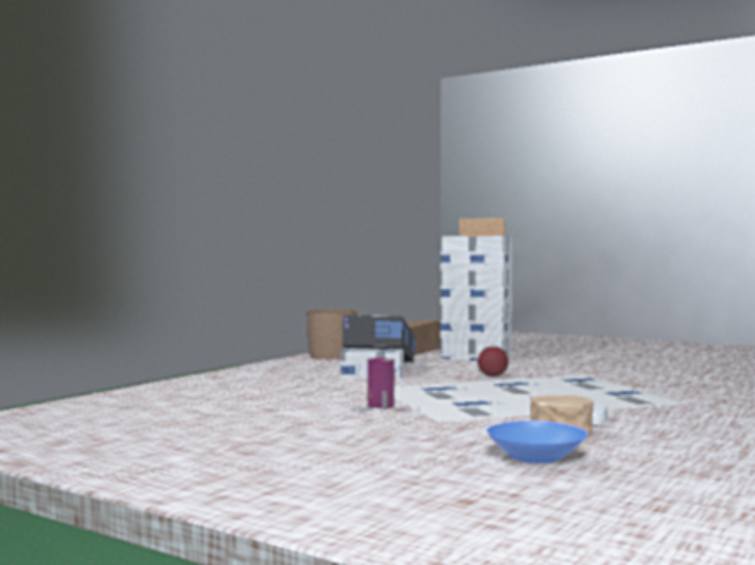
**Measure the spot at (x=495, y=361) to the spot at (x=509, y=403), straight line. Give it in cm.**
16.6

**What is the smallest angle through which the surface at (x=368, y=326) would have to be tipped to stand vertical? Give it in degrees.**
17

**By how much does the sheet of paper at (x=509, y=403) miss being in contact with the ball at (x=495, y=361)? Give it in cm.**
1.2

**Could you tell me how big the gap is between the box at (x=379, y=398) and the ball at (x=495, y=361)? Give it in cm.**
22.2

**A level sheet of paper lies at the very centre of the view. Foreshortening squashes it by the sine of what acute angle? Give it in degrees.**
3

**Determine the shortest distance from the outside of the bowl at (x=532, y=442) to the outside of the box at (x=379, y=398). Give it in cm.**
19.7

